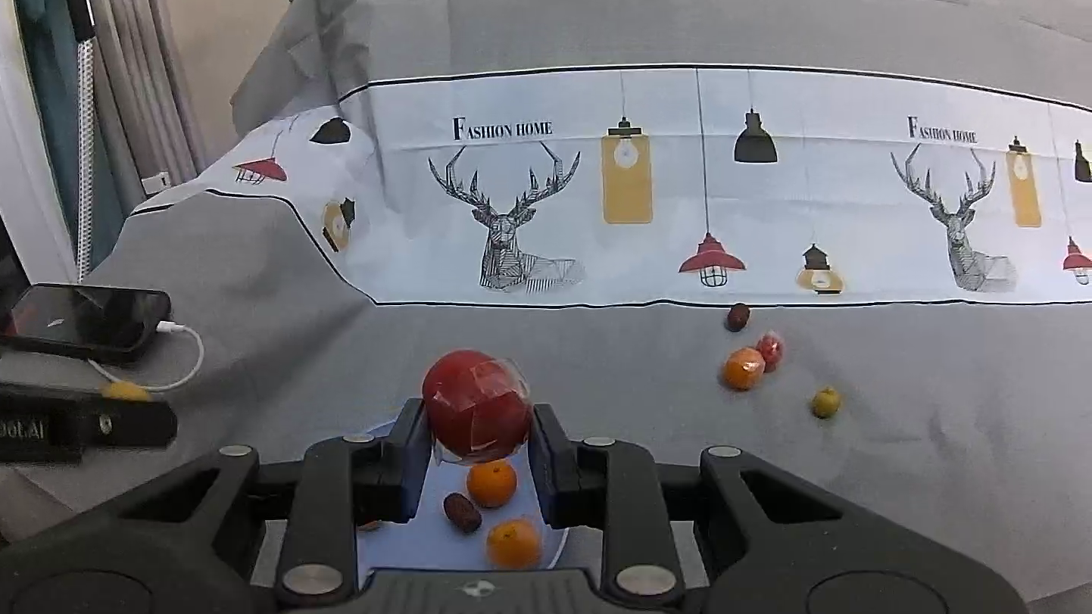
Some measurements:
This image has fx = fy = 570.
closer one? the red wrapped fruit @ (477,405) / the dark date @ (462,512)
Pretty sure it's the red wrapped fruit.
